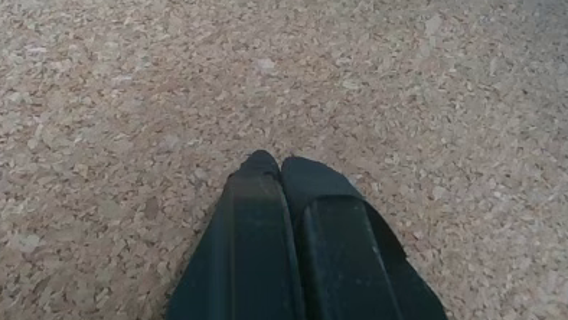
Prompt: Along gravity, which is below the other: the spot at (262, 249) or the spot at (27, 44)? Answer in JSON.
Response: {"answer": "spot at (27, 44)"}

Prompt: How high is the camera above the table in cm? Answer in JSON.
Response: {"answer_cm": 9.0}

